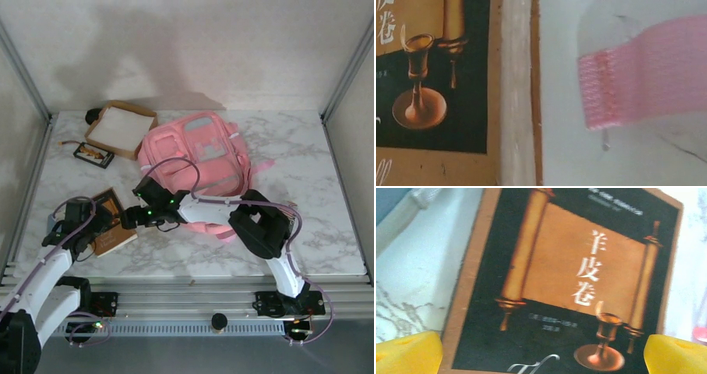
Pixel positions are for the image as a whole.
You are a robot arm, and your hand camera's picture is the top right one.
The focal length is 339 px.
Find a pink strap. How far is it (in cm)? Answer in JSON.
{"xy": [672, 71], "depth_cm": 10.2}
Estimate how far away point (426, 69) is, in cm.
13.5
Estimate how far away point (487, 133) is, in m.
0.113
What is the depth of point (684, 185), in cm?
10.1
